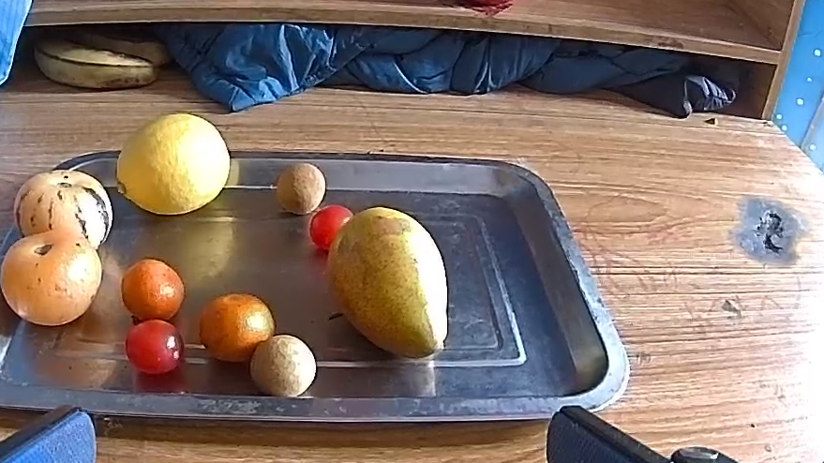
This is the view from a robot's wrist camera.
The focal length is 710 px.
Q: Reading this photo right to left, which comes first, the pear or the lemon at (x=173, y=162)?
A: The pear
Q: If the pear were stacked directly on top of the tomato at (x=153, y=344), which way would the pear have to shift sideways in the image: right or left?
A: Left
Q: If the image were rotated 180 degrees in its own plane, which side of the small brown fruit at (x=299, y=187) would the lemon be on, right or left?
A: Right
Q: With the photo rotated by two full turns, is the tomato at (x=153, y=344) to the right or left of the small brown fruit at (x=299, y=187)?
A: Left
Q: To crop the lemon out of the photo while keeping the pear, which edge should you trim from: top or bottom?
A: Top
